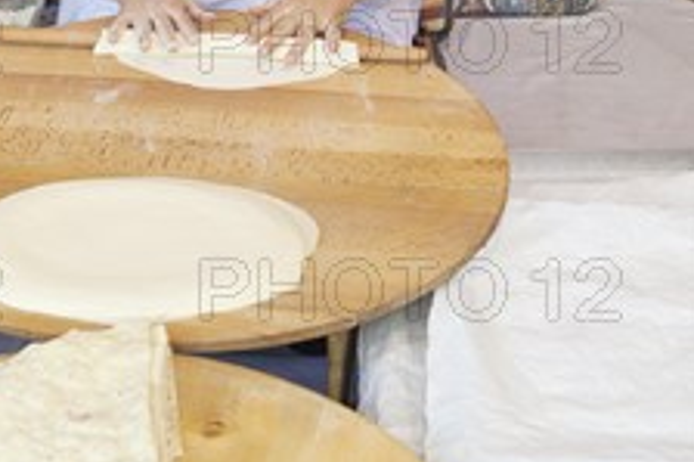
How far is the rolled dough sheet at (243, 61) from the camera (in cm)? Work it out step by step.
Edges: (94, 54), (357, 66)
Physical size ≈ 32.1 cm
Apparent size = √((357 - 94)² + (66 - 54)²) = 263 px
Focal length ≈ 1880 px
Distance from the camera = focal length × physical size / apparent size = 1880 × 32.1 / 263 = 229.5 cm
